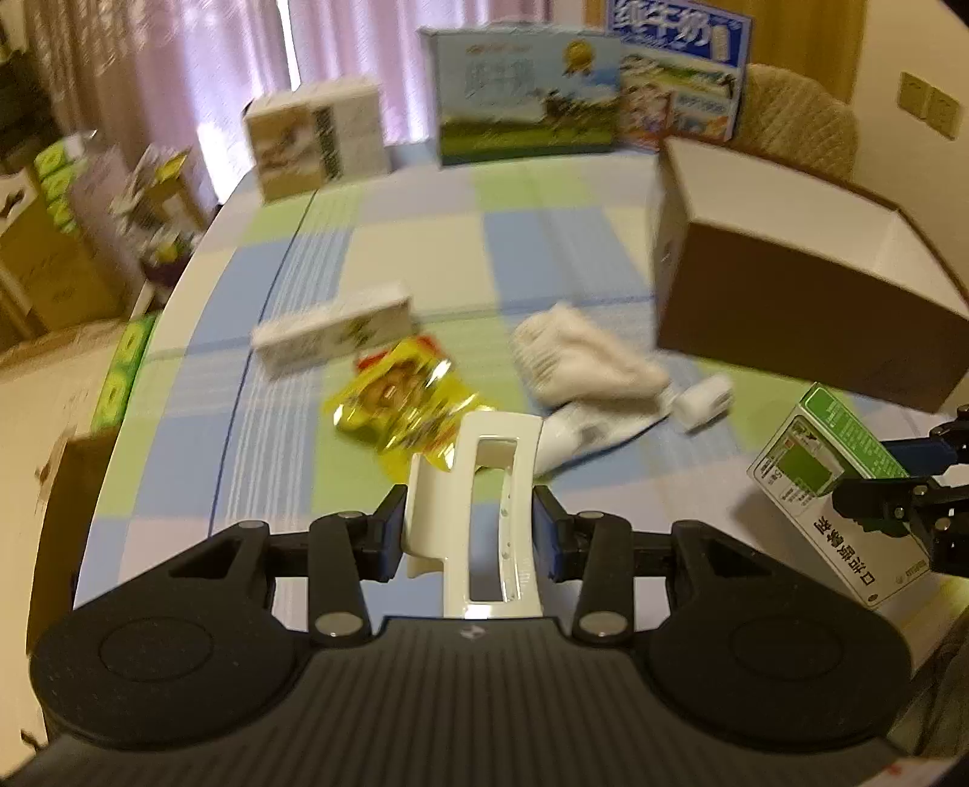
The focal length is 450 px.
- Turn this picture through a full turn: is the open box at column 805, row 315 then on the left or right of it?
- Right
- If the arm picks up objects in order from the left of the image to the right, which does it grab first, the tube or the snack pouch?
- The snack pouch
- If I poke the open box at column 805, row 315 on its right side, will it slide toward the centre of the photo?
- Yes
